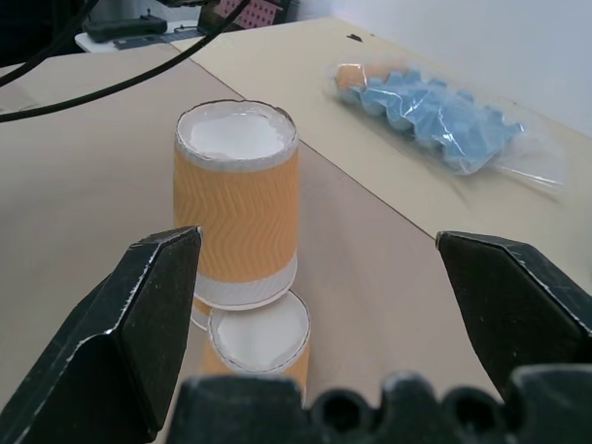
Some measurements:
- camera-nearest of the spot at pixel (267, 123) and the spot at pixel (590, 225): the spot at pixel (267, 123)
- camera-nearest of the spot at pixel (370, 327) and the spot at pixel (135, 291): the spot at pixel (135, 291)
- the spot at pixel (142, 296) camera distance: 6.3cm
